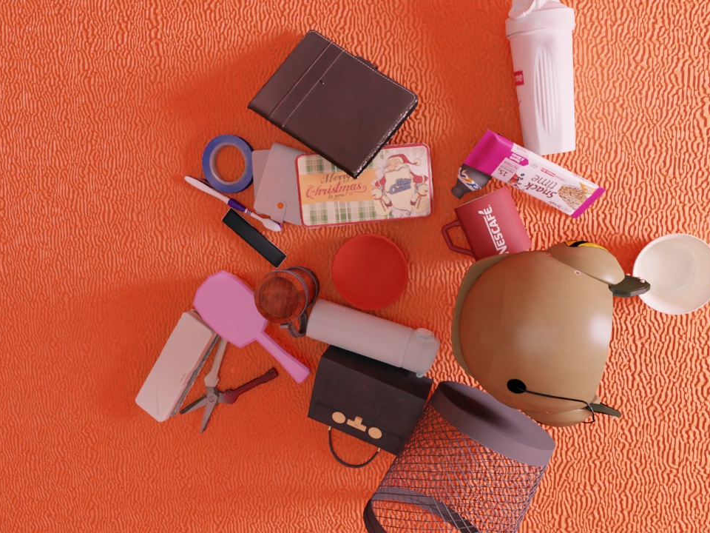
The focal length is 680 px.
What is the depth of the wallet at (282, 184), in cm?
108.2
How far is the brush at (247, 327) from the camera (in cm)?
111.4
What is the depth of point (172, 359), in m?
1.123
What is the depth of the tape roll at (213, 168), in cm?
110.5
